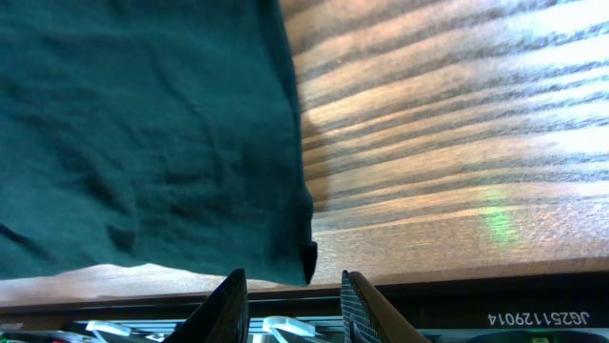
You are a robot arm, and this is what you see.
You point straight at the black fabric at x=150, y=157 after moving 5.6 centimeters to the left and 2.8 centimeters up.
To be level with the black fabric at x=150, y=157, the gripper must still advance 3.3 centimeters.
